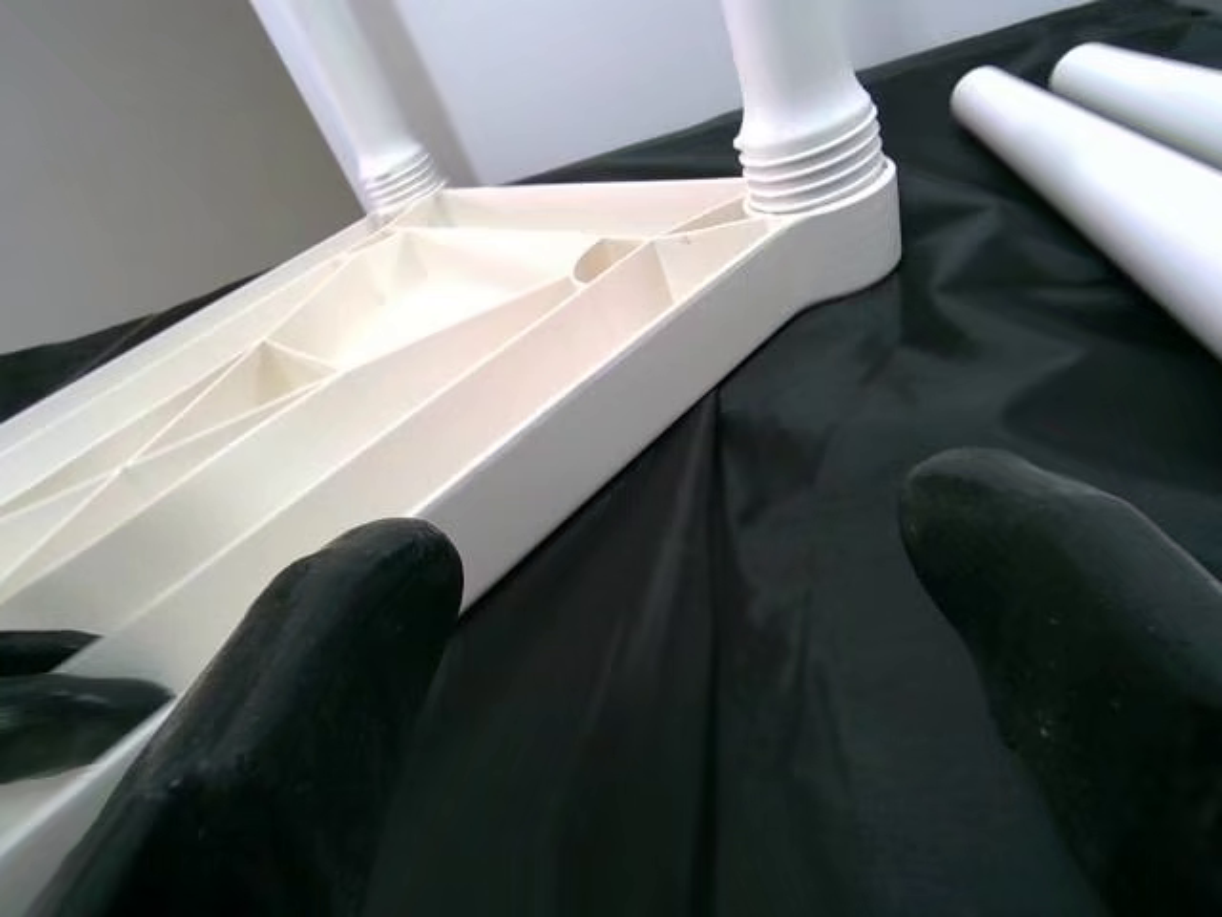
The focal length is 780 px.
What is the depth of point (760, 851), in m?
0.134
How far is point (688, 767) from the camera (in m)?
0.151
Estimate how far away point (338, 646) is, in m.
0.071
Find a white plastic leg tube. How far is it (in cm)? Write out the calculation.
Position in the image: (808, 142)
Edge pixels: (746, 108), (867, 96)
Size in pixels = sqrt((867 - 746)^2 + (108 - 96)^2) = 122 px
Actual size ≈ 3.9 cm
Distance = focal length * actual size / size in pixels = 780 * 3.9 / 122 = 24.9 cm
